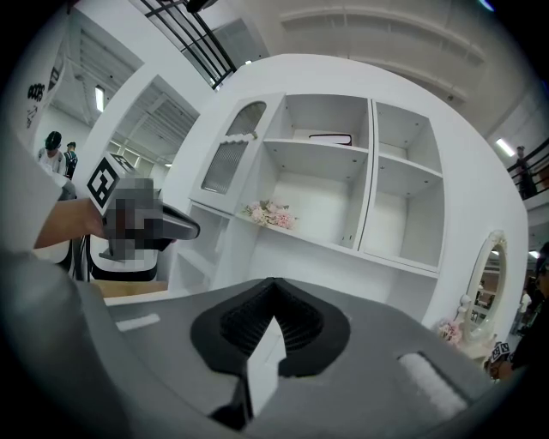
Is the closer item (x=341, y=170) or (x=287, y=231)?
(x=287, y=231)

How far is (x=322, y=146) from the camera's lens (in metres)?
0.396

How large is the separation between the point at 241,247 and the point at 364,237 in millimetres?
460

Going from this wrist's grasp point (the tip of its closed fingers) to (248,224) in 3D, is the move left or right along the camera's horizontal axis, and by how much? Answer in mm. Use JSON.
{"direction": "left", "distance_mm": 107}

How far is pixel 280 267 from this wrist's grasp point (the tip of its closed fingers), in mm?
529

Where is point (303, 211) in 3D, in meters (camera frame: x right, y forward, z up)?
(0.135, 0.608, 0.021)

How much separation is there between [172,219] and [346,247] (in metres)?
0.442

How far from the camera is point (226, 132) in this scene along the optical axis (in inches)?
21.88

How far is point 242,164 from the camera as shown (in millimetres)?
471

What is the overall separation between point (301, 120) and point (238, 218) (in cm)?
63.9

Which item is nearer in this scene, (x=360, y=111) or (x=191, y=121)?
(x=360, y=111)

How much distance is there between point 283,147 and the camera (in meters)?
0.473

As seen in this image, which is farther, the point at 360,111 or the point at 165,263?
the point at 165,263

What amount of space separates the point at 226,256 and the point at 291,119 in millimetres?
766

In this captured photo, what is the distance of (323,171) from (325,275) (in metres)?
0.465

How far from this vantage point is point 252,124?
51.6cm

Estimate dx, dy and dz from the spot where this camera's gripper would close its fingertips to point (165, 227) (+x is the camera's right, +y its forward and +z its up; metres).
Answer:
(-0.149, 0.047, 0.036)

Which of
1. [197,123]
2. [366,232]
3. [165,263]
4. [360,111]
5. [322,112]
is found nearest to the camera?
[366,232]

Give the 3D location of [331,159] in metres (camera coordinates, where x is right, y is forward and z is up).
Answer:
(0.215, 0.448, 0.212)

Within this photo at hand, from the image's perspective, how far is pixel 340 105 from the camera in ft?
1.469

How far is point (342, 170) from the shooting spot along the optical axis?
0.481m

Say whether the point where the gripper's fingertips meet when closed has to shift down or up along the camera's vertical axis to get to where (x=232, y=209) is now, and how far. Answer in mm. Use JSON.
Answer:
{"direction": "up", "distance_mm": 75}

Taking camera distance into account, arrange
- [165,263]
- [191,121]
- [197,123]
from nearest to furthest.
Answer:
[165,263], [197,123], [191,121]

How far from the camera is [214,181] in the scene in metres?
0.514

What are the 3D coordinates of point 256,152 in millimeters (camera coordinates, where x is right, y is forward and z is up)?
(-72, 463, 243)

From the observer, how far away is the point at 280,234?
62.9cm

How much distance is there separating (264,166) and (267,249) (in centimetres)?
39.5
